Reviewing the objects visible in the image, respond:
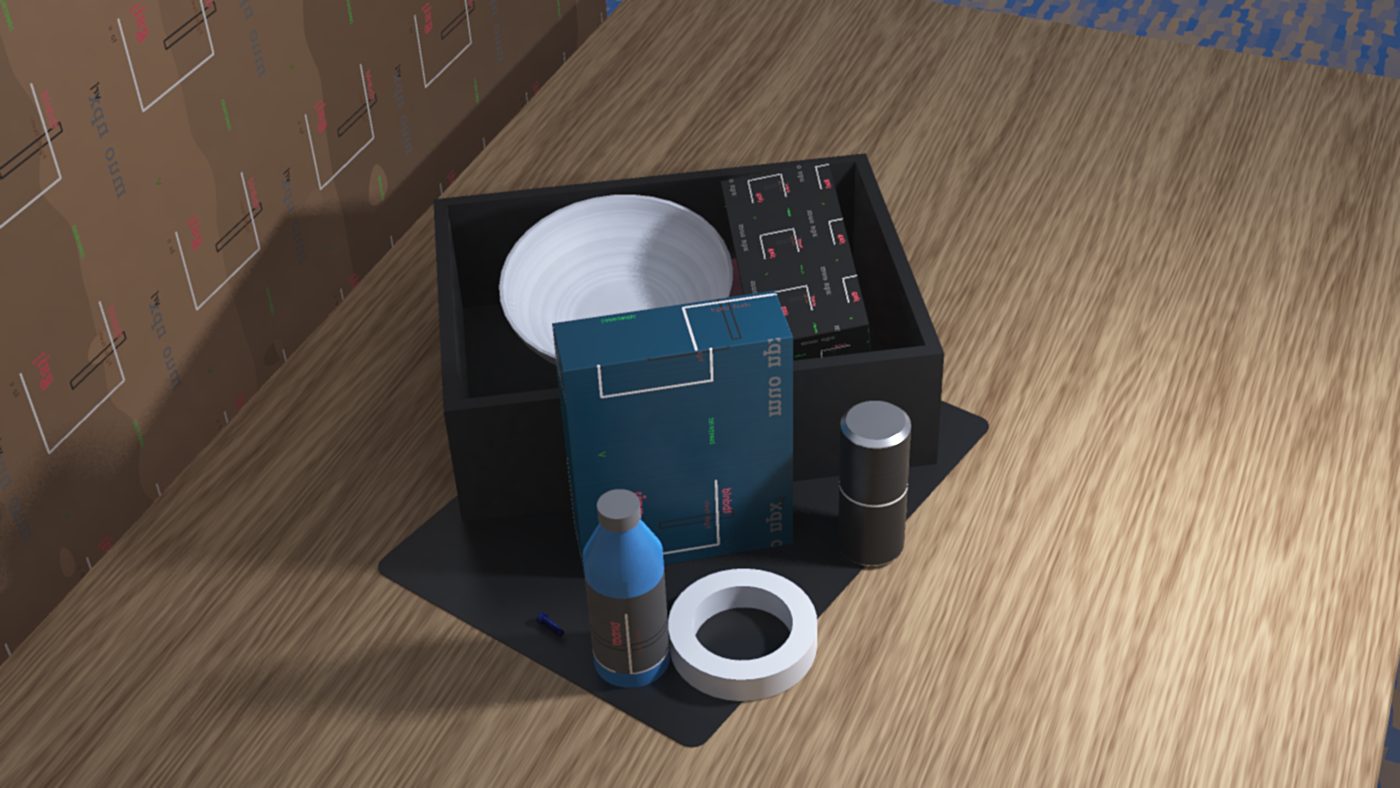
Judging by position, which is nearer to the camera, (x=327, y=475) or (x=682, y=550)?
(x=682, y=550)

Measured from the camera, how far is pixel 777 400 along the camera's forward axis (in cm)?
134.5

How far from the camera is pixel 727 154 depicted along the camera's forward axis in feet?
6.209

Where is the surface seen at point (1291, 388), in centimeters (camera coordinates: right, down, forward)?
(51.9, -0.5, 157.3)

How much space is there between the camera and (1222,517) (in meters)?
1.454

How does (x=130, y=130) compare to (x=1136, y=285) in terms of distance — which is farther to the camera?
(x=1136, y=285)

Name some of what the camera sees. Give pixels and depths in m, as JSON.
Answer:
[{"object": "bottle", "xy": [626, 594], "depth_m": 1.272}]

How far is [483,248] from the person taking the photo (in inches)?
65.21

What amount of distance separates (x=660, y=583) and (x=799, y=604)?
0.129 m

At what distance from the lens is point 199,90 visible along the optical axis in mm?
1589

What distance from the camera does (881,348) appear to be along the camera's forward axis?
5.343 ft

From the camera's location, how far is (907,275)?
151.6 centimetres

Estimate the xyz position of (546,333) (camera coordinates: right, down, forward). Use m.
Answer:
(-0.131, -0.051, 1.526)

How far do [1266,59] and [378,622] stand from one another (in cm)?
120.5

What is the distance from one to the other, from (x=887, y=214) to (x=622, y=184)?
244mm

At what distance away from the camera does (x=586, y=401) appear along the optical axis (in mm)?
1309

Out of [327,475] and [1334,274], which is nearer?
[327,475]

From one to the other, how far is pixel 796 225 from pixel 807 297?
2.87 inches
